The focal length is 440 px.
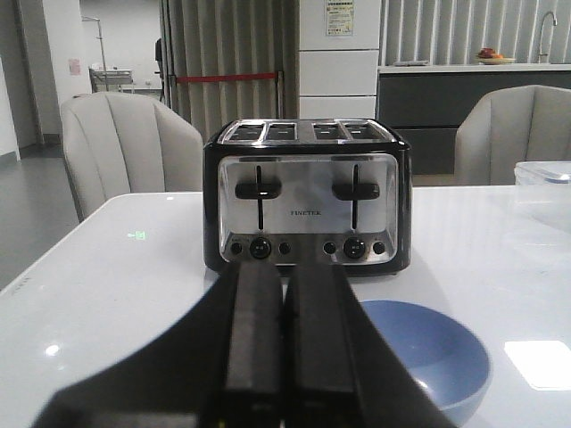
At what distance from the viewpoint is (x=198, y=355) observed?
0.246 ft

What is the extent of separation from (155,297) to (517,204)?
67.2cm

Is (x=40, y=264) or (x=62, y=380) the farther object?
(x=40, y=264)

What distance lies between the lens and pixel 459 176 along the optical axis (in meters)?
1.654

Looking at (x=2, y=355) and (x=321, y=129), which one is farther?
(x=321, y=129)

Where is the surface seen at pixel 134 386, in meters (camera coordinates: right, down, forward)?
(-0.022, 0.028, 0.065)

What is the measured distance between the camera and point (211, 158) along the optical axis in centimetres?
51.6

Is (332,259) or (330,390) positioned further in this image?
(332,259)

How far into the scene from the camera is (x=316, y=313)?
0.092m

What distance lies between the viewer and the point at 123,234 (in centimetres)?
71.7

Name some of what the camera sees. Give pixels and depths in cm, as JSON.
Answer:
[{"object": "blue bowl", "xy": [438, 358], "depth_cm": 37.8}]

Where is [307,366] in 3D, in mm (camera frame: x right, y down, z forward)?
(4, 29, 75)

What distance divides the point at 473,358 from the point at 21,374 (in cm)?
38.9

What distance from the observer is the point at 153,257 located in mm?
630

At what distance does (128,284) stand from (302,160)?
27.0cm

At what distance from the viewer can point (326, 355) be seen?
0.078 metres

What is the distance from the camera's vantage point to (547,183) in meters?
0.722

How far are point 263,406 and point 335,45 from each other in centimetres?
328.9
